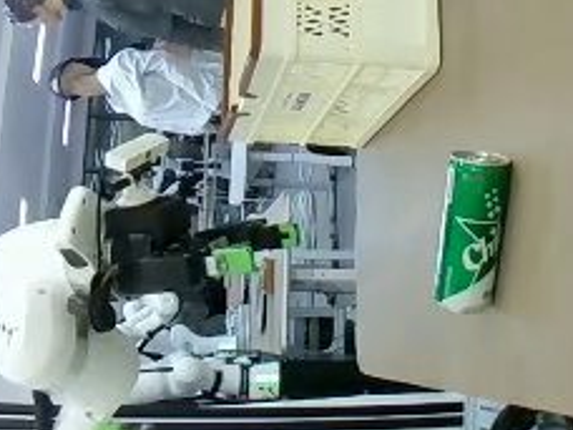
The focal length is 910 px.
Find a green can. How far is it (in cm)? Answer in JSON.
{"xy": [481, 177], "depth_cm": 76.4}
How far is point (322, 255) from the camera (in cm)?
397.1
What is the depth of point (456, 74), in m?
0.920
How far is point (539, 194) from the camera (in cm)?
70.9
